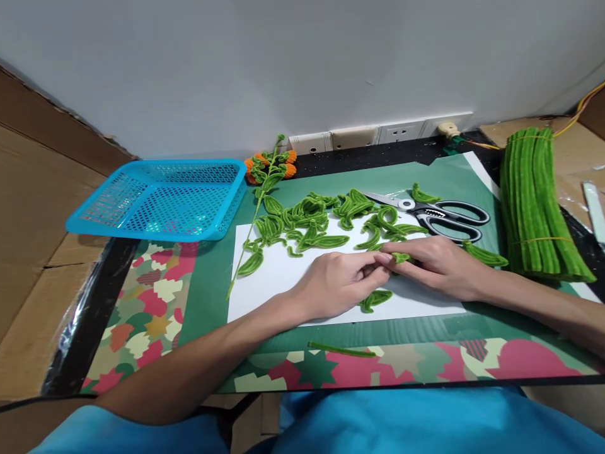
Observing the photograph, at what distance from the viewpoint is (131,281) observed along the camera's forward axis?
0.341 meters

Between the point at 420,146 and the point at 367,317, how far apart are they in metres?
0.426

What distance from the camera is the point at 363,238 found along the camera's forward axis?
306 millimetres

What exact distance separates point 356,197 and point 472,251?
0.635 feet

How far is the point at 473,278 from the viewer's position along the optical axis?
0.198 m

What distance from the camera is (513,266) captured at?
0.237 meters

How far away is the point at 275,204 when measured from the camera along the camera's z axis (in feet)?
1.190

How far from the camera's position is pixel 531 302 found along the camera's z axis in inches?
7.38

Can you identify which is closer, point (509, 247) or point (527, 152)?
point (509, 247)

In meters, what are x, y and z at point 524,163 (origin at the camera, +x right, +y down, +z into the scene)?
(0.325, -0.123, 0.279)

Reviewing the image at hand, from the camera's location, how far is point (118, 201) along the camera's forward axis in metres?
0.415

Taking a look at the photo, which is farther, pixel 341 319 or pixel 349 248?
pixel 349 248

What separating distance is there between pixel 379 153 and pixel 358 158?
4.6cm

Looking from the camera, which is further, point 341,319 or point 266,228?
point 266,228

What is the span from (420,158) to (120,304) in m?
0.605

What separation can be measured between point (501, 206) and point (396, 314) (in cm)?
26.1

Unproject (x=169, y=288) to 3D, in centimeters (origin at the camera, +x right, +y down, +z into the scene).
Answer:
(-20.3, 12.5, 32.1)

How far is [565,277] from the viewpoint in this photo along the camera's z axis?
205mm

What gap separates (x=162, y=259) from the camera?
352 millimetres

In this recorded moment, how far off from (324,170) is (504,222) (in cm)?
30.6

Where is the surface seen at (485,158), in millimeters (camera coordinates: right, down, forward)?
(328, -163, 345)
